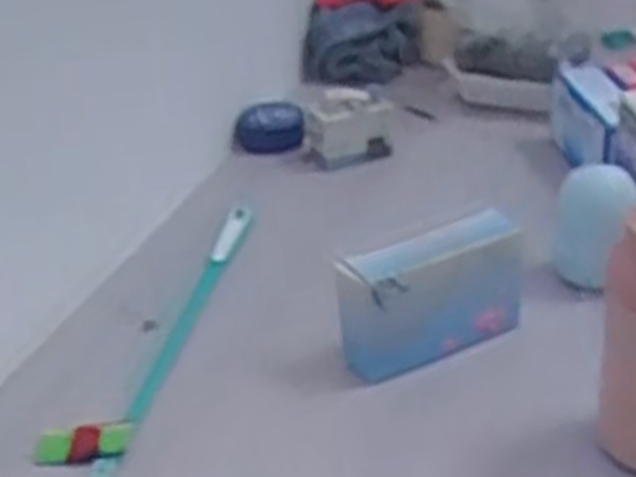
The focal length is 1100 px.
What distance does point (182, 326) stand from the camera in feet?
2.902

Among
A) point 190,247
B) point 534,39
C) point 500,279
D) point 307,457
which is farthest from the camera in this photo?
point 534,39

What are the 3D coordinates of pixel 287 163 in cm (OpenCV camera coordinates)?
(-3.1, -7.7, 113.1)

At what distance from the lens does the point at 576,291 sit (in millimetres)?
889

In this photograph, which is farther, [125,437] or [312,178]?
[312,178]

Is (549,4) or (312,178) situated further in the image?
(549,4)

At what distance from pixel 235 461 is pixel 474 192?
1.670ft

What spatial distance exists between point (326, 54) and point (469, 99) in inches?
6.76

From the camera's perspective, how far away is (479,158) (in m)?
1.156

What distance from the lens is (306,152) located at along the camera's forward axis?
114.0 cm

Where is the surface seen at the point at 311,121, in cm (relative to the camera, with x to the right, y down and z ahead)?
(-0.7, -11.9, 112.0)

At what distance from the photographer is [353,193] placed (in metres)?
1.083

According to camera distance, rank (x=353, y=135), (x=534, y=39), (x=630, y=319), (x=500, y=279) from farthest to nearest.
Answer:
(x=534, y=39), (x=353, y=135), (x=500, y=279), (x=630, y=319)

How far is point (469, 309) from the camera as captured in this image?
32.30 inches

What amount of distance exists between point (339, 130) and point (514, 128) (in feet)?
0.667

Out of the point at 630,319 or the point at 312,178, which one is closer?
the point at 630,319

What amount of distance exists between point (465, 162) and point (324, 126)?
15.5cm

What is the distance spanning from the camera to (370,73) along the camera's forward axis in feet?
4.444

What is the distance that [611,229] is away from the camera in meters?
0.896

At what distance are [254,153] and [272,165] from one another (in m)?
0.024

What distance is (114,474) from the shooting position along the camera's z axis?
28.73 inches

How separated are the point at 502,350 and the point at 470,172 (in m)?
0.340

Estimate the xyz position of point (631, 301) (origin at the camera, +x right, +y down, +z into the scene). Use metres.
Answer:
(0.186, 0.037, 0.646)
